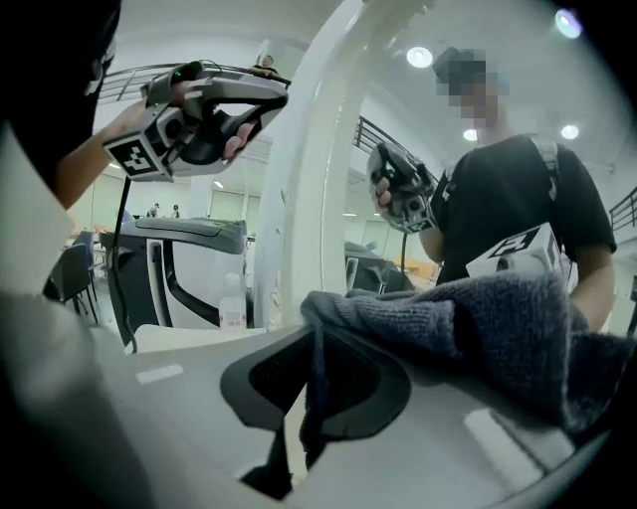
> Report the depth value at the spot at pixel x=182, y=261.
18.7 in
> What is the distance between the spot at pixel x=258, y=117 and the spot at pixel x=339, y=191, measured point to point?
5.1 in
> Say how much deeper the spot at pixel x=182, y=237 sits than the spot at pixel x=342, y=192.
11.5 in
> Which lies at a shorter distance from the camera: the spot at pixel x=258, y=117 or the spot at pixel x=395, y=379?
The spot at pixel x=395, y=379
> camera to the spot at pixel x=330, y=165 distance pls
6.7 in
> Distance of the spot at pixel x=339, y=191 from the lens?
7.0 in
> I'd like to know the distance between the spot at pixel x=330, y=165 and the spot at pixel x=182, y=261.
25.8 in
